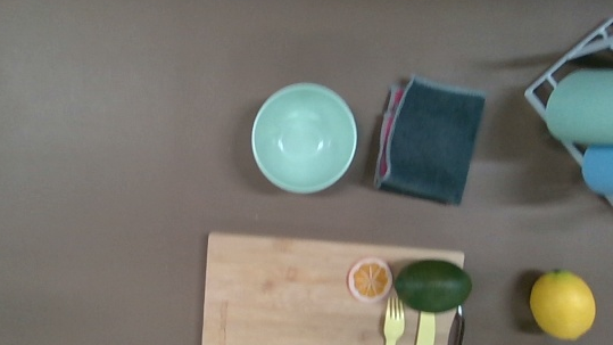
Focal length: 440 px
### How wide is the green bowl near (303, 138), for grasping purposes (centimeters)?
Best guess: 12.0 centimeters.

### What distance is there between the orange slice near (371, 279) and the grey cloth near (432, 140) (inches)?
roughly 7.4 inches

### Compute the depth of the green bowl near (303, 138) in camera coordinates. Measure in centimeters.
About 54.0 centimeters.

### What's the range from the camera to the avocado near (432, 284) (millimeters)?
The depth is 506 millimeters.

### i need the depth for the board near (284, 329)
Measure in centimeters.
Depth: 57.8 centimeters.

